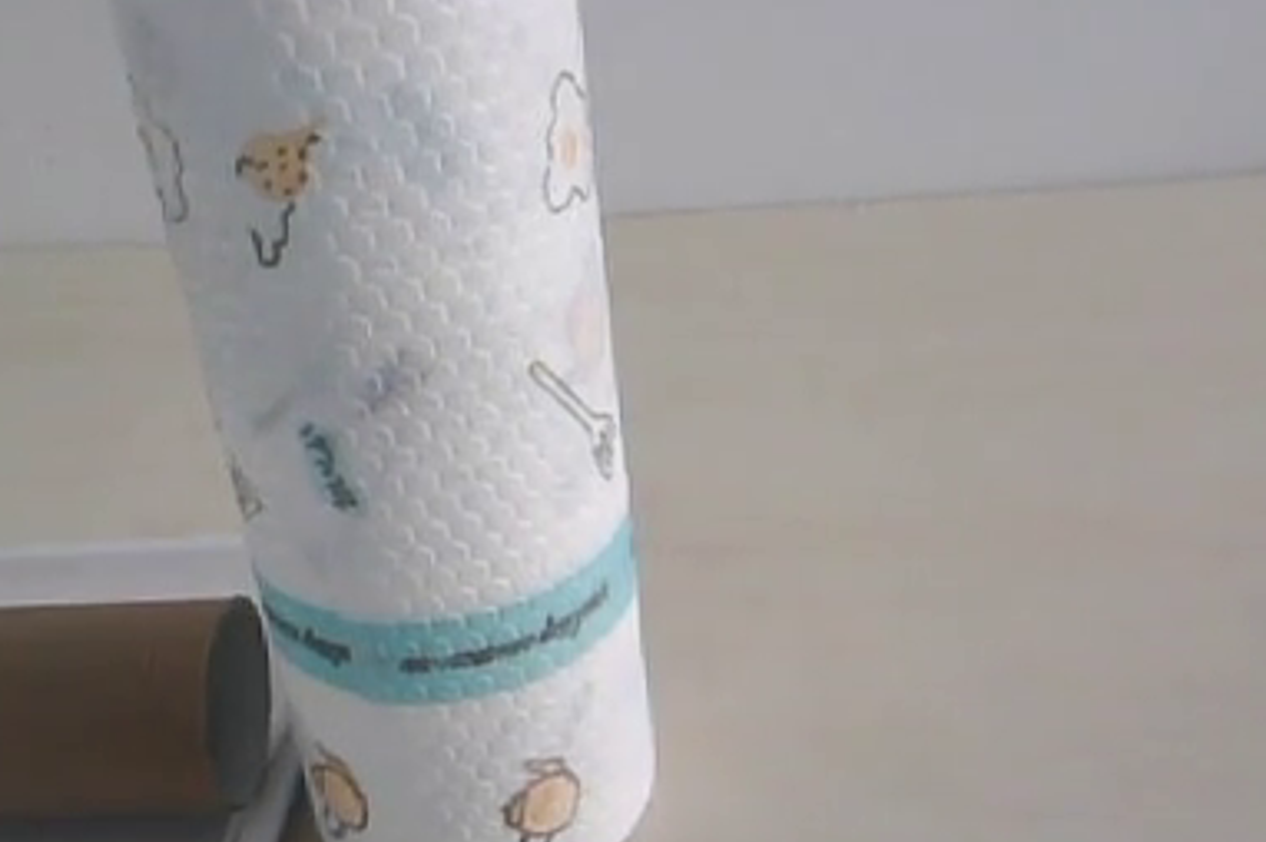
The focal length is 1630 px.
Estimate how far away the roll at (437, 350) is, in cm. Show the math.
Physical size ~ 7.7 cm
Edge pixels: (208, 376), (610, 332)
Apparent size = sqrt((610 - 208)**2 + (376 - 332)**2) = 404 px
Depth = focal length * physical size / apparent size = 1630 * 7.7 / 404 = 31.1 cm
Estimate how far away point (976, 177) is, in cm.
66.3
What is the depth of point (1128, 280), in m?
0.589
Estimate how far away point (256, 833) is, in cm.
38.2
